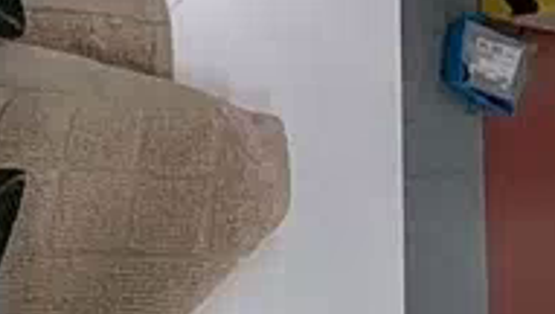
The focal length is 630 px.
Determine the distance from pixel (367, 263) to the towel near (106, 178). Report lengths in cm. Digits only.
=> 16.8
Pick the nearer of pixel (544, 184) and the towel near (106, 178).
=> towel near (106, 178)
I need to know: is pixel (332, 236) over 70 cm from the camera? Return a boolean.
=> False
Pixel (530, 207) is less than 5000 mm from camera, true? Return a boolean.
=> True
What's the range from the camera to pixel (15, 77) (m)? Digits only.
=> 0.232
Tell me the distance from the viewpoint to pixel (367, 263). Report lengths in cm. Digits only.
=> 36.2
